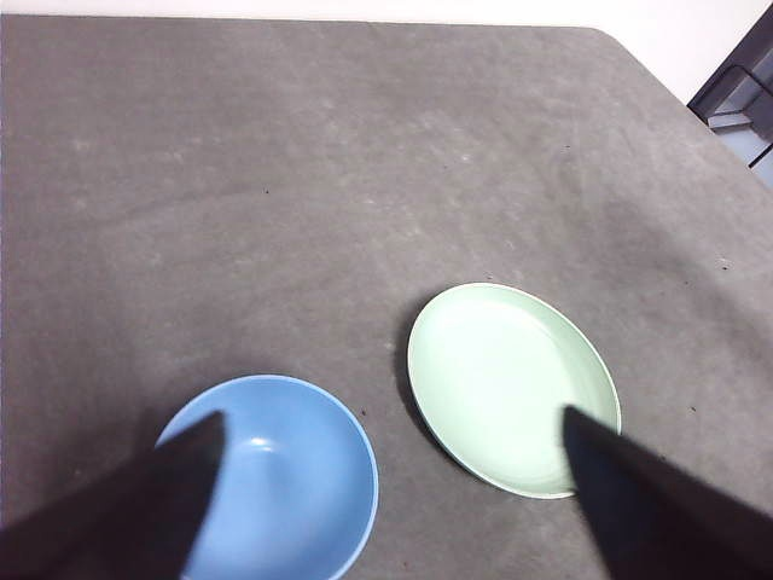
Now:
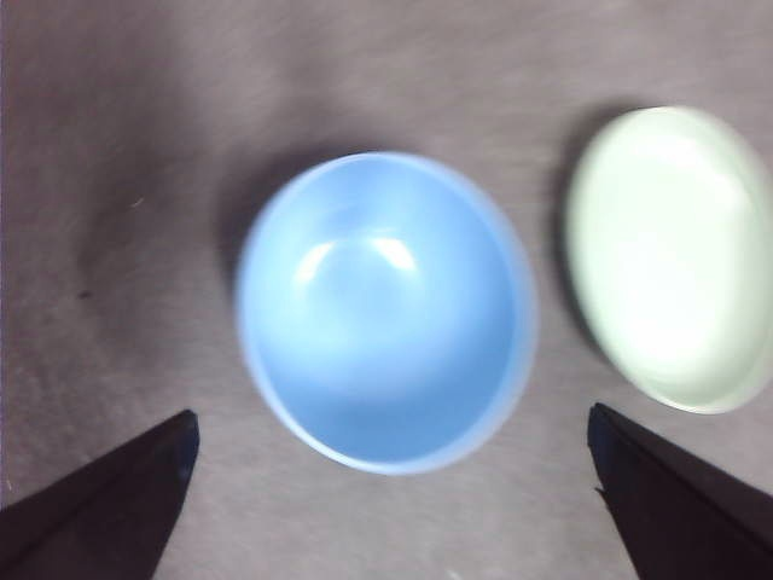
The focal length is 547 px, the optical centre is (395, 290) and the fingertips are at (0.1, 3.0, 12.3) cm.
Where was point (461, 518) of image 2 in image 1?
out of view
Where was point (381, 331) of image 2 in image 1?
[274, 510]
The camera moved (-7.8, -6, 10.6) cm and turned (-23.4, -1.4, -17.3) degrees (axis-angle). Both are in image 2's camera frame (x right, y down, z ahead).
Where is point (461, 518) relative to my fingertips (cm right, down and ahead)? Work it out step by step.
Match in image 1: out of view, so can't triangulate
Depth: about 30.0 cm
Right of the camera = (x - centre x) * depth / focal length = (461 - 395) * 30.0 / 547 = 3.6 cm
Down from the camera = (y - centre y) * depth / focal length = (518 - 290) * 30.0 / 547 = 12.5 cm
From the fingertips = (right, down, depth) - fingertips = (3.6, 12.5, 30.0) - (0.1, 3.0, 12.3) = (3.5, 9.5, 17.7) cm
Between the fingers? no
